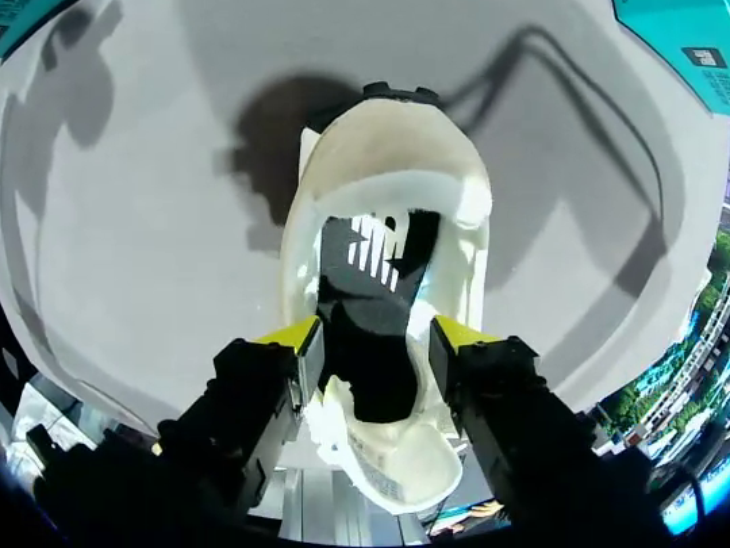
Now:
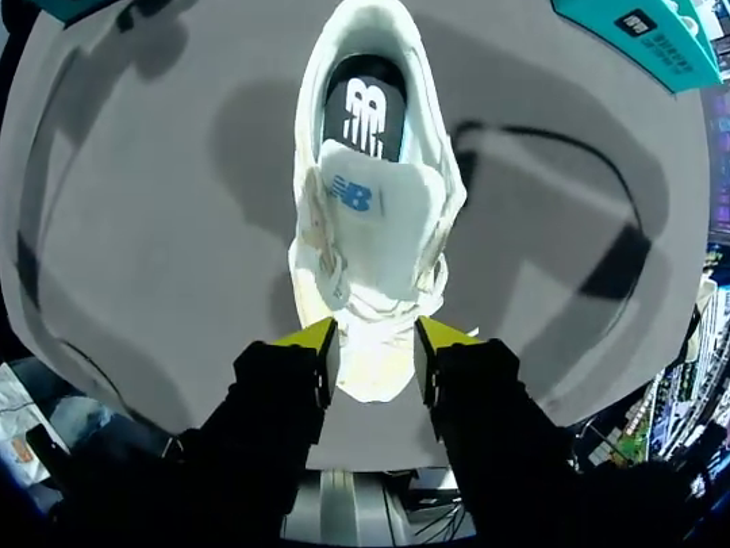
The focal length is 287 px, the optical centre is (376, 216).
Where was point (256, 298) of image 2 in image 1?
hidden
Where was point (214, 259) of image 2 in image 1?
[211, 344]
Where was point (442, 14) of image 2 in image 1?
[476, 20]
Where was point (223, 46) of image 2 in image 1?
[158, 94]
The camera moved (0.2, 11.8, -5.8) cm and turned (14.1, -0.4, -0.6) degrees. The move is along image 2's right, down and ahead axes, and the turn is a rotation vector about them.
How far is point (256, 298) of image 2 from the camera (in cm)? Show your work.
In image 1: hidden, so can't triangulate
Depth ≈ 23.4 cm
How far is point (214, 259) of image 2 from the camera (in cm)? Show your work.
In image 1: (211, 344)
Lens distortion: too large to triangulate
Depth ≈ 22.8 cm
